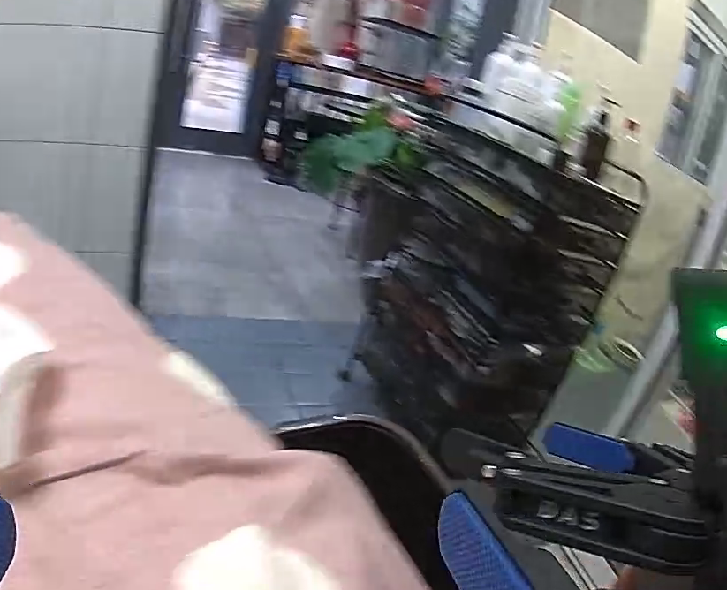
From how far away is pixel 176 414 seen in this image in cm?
25.9

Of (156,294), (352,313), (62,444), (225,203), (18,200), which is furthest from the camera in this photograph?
(225,203)

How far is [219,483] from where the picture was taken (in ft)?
0.737

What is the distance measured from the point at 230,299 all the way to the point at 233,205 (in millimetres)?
1318

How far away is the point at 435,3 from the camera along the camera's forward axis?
4.496 meters

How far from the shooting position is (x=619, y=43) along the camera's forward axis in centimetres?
169.7

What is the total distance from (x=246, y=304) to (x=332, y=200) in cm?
170.5

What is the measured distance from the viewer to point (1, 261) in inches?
12.71

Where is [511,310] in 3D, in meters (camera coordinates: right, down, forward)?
(0.319, 0.028, 1.129)

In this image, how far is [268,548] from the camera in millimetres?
201

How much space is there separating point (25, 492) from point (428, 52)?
16.525 ft

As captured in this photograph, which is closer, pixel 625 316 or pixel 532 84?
pixel 532 84

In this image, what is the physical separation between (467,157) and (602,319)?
4.813 ft

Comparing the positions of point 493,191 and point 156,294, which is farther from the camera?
point 156,294

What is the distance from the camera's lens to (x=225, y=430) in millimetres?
267

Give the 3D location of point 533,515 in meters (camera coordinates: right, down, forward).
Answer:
(0.064, 0.074, 0.175)

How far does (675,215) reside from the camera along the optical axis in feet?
7.489

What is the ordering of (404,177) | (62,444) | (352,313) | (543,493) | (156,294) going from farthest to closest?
(352,313) → (404,177) → (156,294) → (62,444) → (543,493)

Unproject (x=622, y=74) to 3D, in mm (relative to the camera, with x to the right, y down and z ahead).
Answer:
(1012, -818, 1753)

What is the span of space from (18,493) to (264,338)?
5.101 feet

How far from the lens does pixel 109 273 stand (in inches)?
53.18

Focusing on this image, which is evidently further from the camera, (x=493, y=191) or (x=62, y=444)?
(x=493, y=191)

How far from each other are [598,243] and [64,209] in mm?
1290
